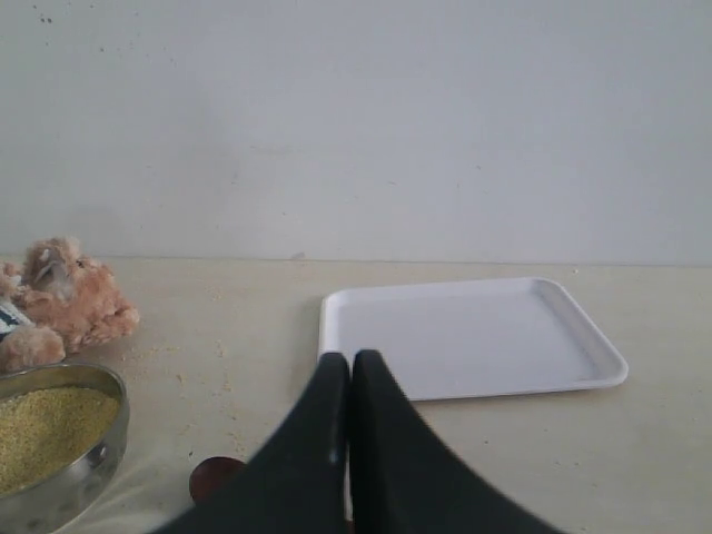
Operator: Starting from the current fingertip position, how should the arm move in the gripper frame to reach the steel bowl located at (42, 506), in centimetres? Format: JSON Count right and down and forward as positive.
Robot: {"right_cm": -17.7, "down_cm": 18.2, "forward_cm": 14.7}
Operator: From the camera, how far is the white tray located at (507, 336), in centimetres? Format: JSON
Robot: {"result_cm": 53.5}
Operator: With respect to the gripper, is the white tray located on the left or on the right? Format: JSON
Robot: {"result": "right"}
